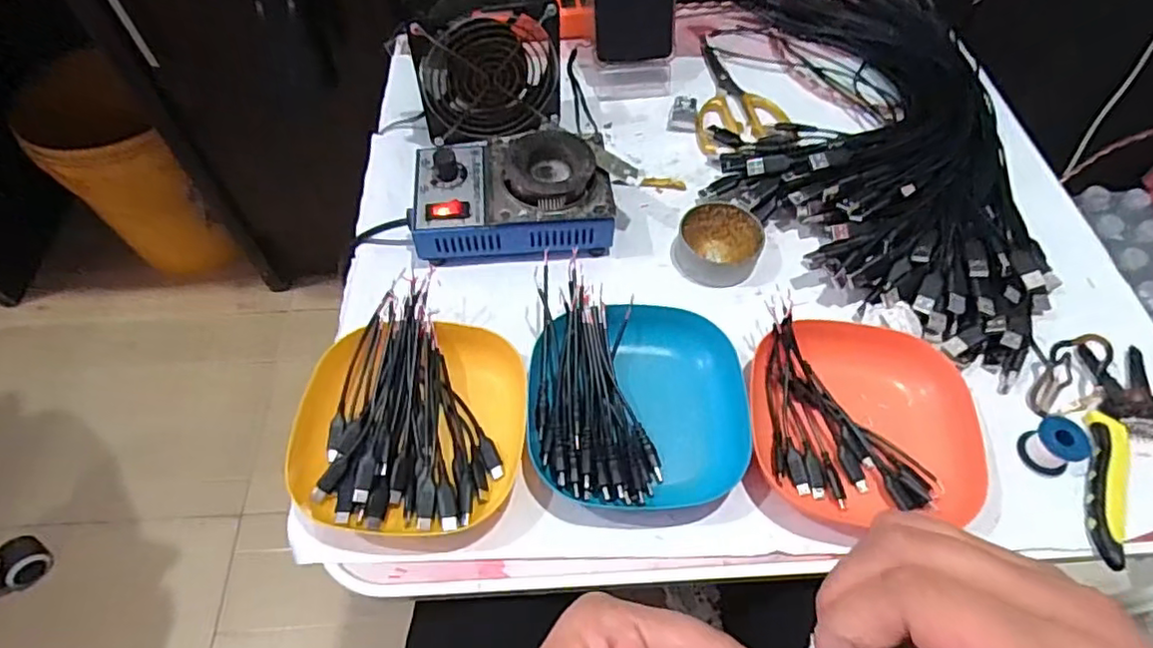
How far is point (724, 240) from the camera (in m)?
0.484
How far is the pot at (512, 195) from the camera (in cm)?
49.7
